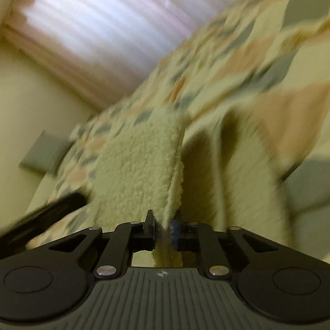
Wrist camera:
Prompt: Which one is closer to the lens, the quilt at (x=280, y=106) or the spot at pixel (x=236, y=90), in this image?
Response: The quilt at (x=280, y=106).

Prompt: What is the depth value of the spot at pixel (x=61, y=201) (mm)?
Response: About 193 millimeters.

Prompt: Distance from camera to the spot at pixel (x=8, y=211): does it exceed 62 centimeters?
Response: Yes.

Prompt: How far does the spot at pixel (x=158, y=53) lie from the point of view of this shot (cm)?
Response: About 169 centimeters.

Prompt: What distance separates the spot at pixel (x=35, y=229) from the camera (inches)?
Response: About 6 inches.

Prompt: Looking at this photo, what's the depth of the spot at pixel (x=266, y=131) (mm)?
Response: About 228 millimeters.

